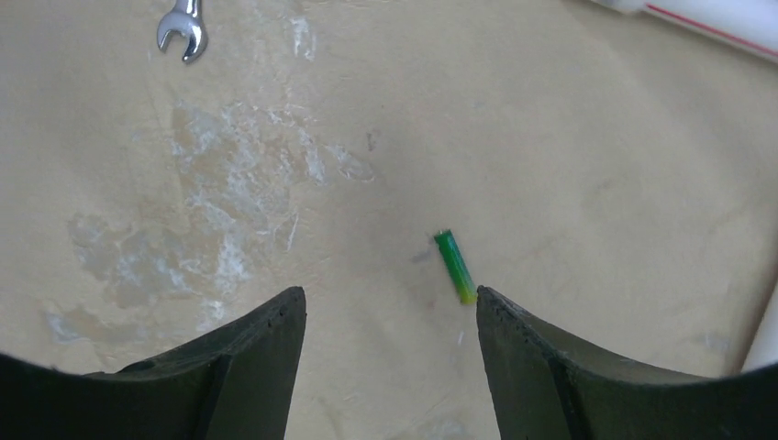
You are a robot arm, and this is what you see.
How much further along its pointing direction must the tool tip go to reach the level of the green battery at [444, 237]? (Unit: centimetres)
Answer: 6.7
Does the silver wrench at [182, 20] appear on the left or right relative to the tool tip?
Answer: left
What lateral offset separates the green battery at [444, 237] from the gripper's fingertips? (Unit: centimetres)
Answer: right by 2.9
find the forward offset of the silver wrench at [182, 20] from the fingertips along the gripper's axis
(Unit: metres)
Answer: 0.142
